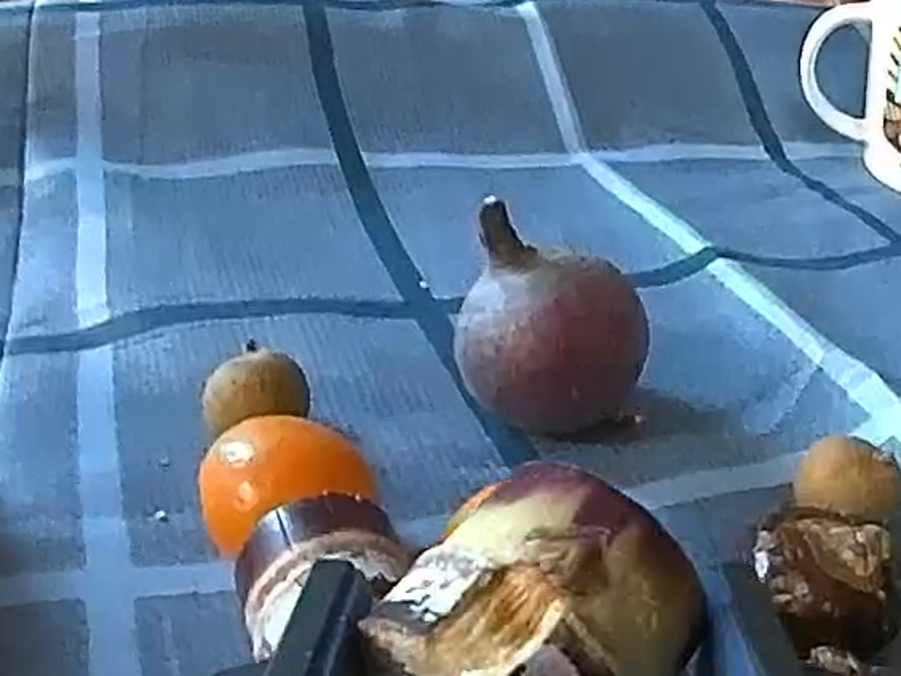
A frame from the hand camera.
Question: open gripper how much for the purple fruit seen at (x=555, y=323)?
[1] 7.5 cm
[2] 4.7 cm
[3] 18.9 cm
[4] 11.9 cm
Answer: [2] 4.7 cm

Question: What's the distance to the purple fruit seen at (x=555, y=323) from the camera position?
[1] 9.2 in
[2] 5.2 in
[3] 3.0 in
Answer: [1] 9.2 in

